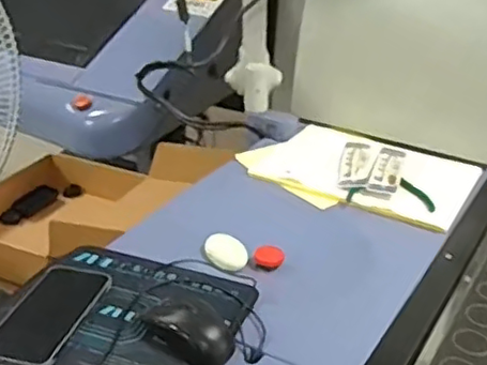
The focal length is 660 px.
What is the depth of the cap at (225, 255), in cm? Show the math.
Endpoints: (202, 253), (248, 253)
Real size ≈ 6.1 cm
Size in pixels = 248 - 202 = 46 px
Depth = focal length × real size / size in pixels = 660 × 6.1 / 46 = 87.5 cm
